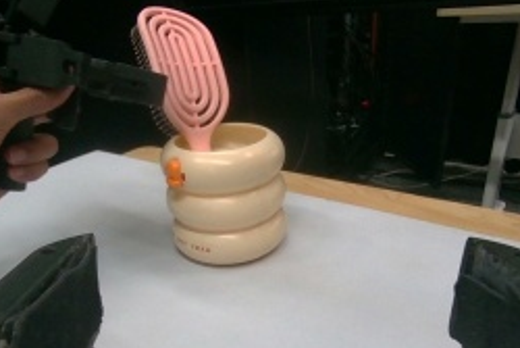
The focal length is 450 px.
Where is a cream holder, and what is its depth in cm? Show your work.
Location: (225, 190)
Endpoints: (167, 197), (283, 191)
Size in the image = sqrt((283 - 167)^2 + (197 - 191)^2) = 116 px
Physical size: about 9.6 cm
Depth = focal length * physical size / size in the image = 450 * 9.6 / 116 = 37.2 cm
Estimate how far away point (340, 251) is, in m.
0.389
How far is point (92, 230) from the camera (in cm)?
46.9
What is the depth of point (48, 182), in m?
0.604
